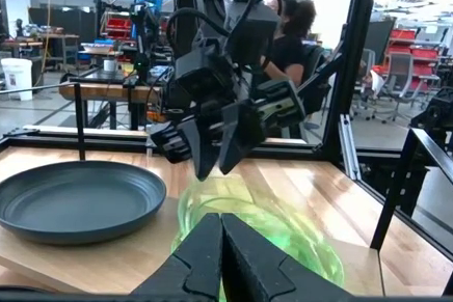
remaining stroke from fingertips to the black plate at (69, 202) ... 11 in
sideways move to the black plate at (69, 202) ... 7 in to the left
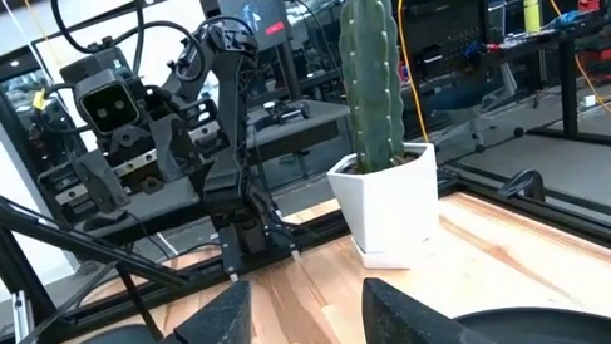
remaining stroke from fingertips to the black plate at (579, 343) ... 5 in
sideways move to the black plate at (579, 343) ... 8 in to the right
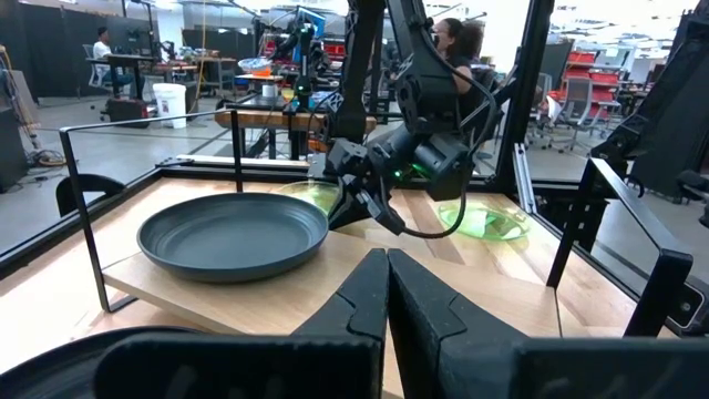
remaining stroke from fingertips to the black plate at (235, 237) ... 11 in
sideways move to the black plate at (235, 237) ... 6 in to the left
